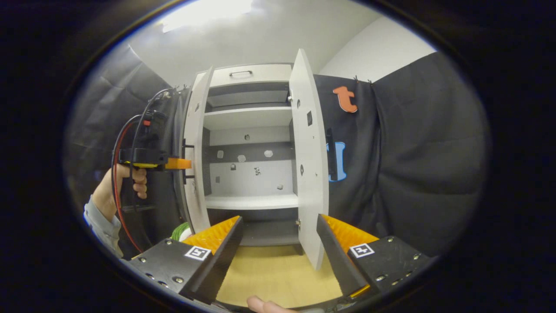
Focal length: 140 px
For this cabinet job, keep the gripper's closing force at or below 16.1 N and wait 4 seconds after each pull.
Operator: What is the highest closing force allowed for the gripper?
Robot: The highest closing force allowed is 16.1 N.
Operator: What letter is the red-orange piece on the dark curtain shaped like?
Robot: A lowercase t
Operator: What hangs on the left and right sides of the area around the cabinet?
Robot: Black curtains or dark cloth
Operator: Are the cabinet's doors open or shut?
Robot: Open
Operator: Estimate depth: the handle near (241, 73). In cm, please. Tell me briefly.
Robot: Roughly 45.5 cm.
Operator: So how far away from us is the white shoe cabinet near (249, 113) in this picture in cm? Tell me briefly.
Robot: The camera is 52.3 cm from the white shoe cabinet near (249, 113).
